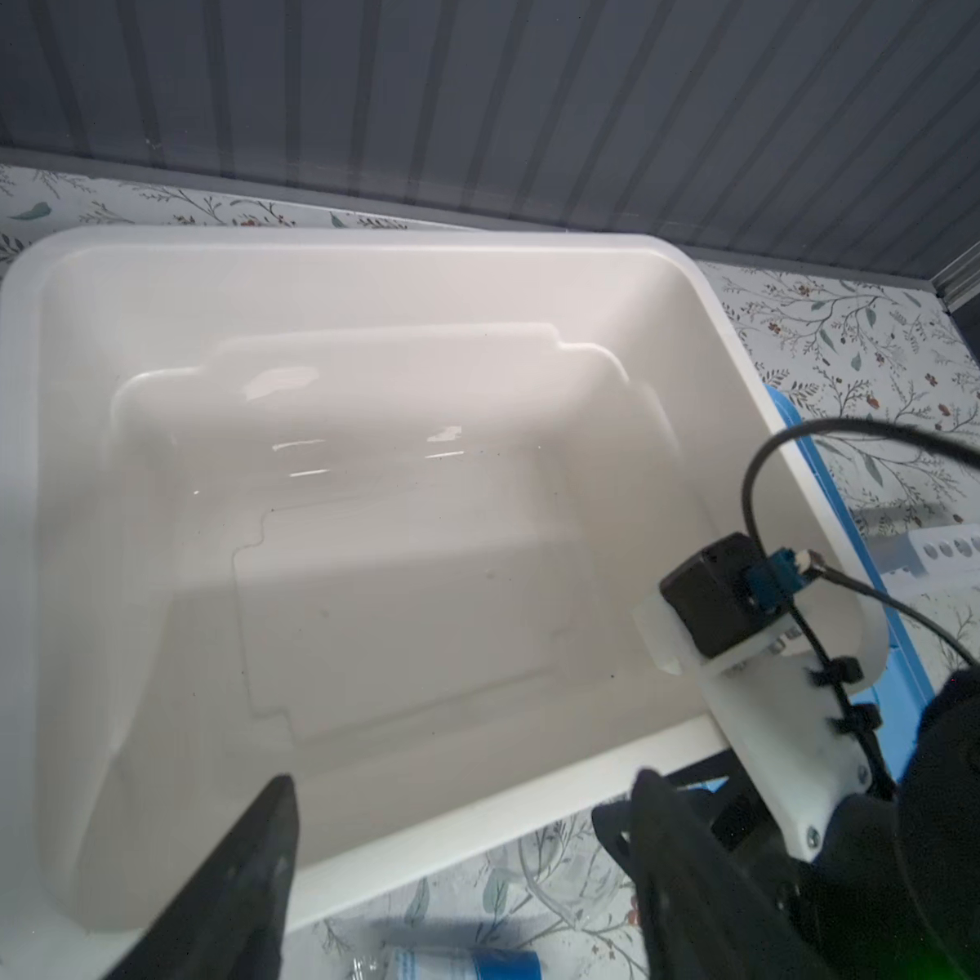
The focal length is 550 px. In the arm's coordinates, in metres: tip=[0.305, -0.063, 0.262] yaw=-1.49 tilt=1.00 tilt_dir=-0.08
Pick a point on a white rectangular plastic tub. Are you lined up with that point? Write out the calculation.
White rectangular plastic tub: pixel (366, 461)
Spot straight below the gripper: (348, 818)
Error right in the image ~ -0.008 m, after correcting for the viewing angle (in raw pixels, the point is right of the landing spot)
Error up in the image ~ 0.207 m
Image right, in the arm's axes = (cos(yaw), sin(yaw)) = (cos(-1.49), sin(-1.49)) = (0.081, -0.997)
Image up, in the arm's axes = (-sin(yaw), cos(yaw)) = (0.997, 0.081)
Move = error right * image right + error up * image up = -0.008 * (0.081, -0.997) + 0.207 * (0.997, 0.081) = (0.206, 0.025) m
Target = tip + move = (0.305, -0.063) + (0.206, 0.025) = (0.511, -0.038) m
Length of the move = sqrt(0.206**2 + 0.025**2) = 0.208 m
Lined up (within 0.02 m)? 0.208 >= 0.02, so no
